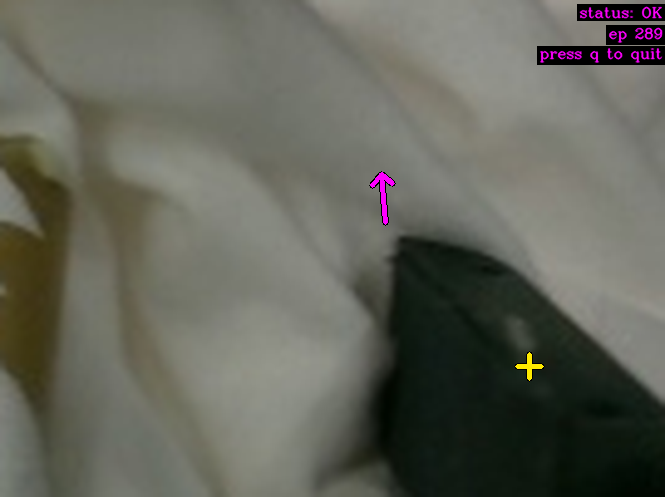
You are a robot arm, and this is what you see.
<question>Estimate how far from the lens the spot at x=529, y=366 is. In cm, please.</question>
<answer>About 8.0 cm.</answer>
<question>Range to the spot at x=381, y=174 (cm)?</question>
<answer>About 9.9 cm.</answer>
